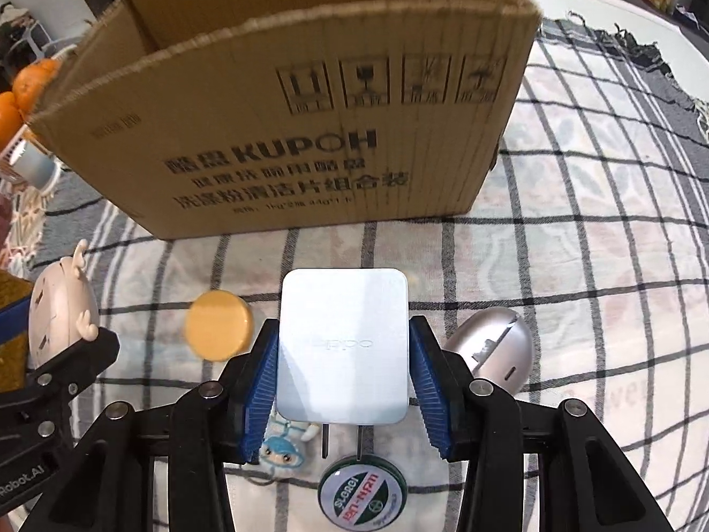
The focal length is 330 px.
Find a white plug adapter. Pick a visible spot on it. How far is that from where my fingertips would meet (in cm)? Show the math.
Where the fingertips would meet: pixel (346, 332), depth ≈ 12.9 cm
White plug adapter: pixel (342, 320), depth ≈ 10.4 cm
Forward = object depth − fingertip depth = 10.4 − 12.9 = -2.5 cm
Right of the fingertips ≈ -0.1 cm
Down from the fingertips ≈ -1.1 cm
Total distance = √(forward² + right² + down²) = √((-2.5)² + (-0.1)² + (-1.1)²) = 2.7 cm
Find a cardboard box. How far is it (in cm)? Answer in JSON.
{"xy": [333, 73], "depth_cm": 10.0}
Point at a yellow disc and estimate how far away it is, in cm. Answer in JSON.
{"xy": [218, 327], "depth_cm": 16.3}
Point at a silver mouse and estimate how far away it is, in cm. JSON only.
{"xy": [494, 342], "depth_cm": 15.2}
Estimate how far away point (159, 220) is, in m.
0.197
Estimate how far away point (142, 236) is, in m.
0.240
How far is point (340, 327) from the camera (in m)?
0.103
